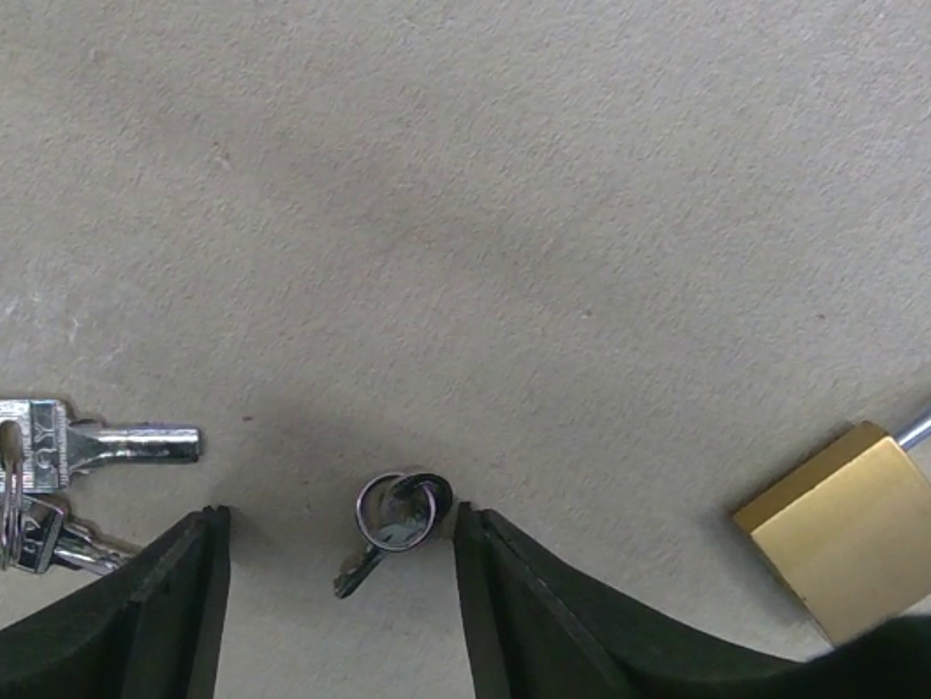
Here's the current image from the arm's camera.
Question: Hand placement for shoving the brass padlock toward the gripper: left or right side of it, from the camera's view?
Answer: right

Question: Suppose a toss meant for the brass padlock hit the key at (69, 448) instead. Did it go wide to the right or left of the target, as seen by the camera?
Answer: left

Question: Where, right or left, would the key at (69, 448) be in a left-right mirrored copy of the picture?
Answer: right

